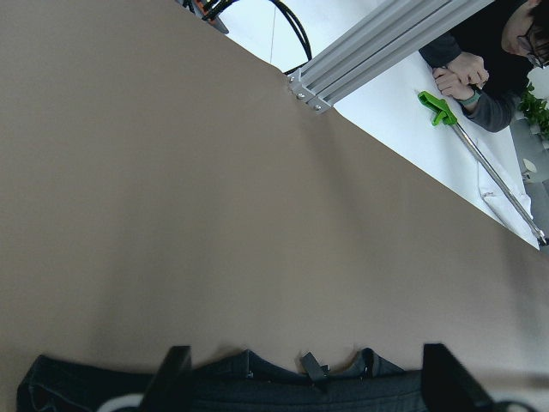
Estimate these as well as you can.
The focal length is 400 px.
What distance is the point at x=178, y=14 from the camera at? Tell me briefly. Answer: Around 0.456 meters.
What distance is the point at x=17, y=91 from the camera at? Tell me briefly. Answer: Around 0.315 meters.
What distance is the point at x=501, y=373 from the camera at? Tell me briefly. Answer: Around 0.685 meters.
